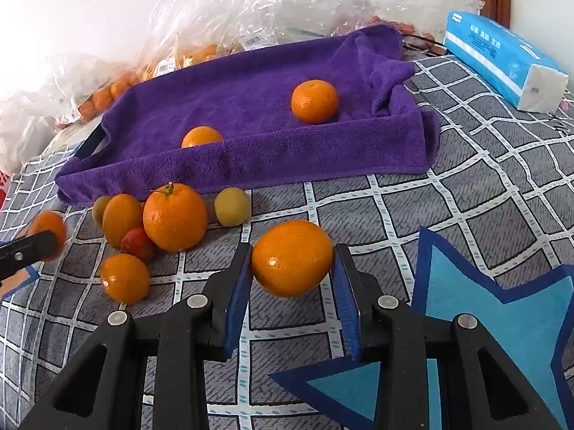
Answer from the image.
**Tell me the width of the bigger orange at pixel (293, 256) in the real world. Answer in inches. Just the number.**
1.3

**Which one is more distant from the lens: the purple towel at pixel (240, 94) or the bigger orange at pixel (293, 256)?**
purple towel

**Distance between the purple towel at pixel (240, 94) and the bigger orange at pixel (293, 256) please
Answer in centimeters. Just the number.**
23.8

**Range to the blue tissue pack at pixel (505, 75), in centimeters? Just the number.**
18.9

